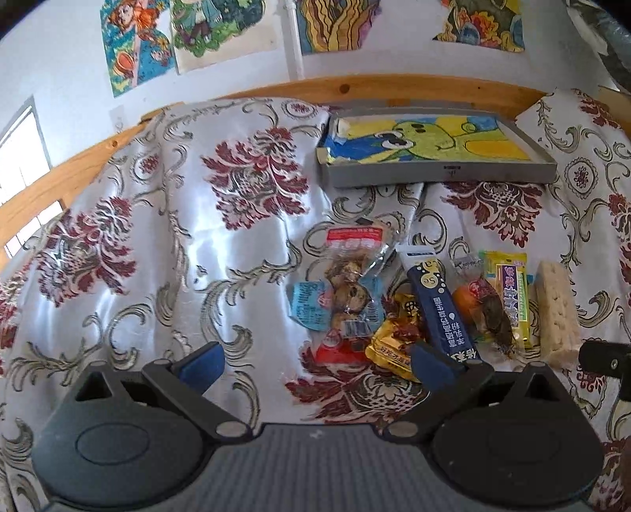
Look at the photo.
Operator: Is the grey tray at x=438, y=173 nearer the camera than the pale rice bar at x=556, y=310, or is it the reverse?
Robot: The pale rice bar.
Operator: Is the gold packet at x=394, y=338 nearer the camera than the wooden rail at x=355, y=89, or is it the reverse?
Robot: The gold packet.
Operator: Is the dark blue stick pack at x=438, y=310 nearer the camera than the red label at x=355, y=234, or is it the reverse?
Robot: The dark blue stick pack.
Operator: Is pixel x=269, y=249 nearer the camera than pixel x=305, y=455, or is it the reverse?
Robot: Pixel x=305, y=455.
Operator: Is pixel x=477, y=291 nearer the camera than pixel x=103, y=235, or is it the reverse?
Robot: Pixel x=477, y=291.
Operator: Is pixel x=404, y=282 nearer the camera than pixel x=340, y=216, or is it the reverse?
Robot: Pixel x=404, y=282.
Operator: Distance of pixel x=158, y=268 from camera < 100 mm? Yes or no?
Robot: No.
